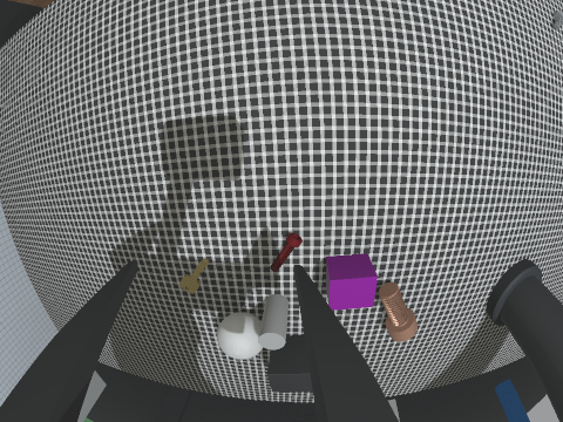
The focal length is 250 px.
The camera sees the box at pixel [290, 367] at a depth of 21.0 cm.
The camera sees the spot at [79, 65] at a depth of 16.0 cm.
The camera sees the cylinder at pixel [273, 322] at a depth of 19.5 cm.
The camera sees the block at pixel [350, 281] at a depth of 18.1 cm.
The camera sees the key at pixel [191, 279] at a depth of 22.9 cm.
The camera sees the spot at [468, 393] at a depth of 132.6 cm.
